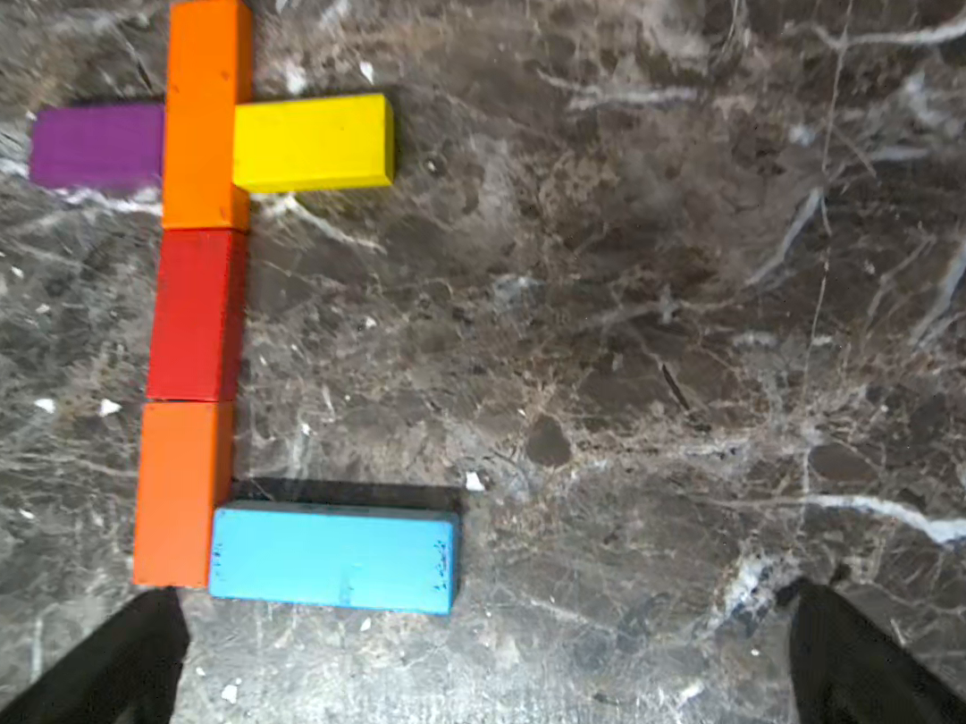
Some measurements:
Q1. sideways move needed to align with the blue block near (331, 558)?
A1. The left/right gap between the gripper fingers and the blue block near (331, 558) measures 51 mm to the left.

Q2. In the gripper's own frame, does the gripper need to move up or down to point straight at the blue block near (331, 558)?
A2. To aim directly at the blue block near (331, 558), the end effector must shift, in its own frame, down.

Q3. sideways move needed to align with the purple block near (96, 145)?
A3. The left/right gap between the gripper fingers and the purple block near (96, 145) measures 154 mm to the left.

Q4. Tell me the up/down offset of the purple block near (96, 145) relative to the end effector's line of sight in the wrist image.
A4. In the eye-in-hand camera, the up/down gap between the gripper's aim and the purple block near (96, 145) is 24 mm up.

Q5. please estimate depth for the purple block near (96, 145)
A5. Looking through the camera, the purple block near (96, 145) is about 241 mm away.

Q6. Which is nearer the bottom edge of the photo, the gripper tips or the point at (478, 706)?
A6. The point at (478, 706) is nearer the bottom of the photo than the gripper tips.

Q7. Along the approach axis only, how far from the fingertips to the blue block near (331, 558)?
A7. Along the gripper's pointing direction, the blue block near (331, 558) lies ahead of the fingertips by 83 mm.

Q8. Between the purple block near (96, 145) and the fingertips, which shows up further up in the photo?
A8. In the photo, the purple block near (96, 145) appears further up.

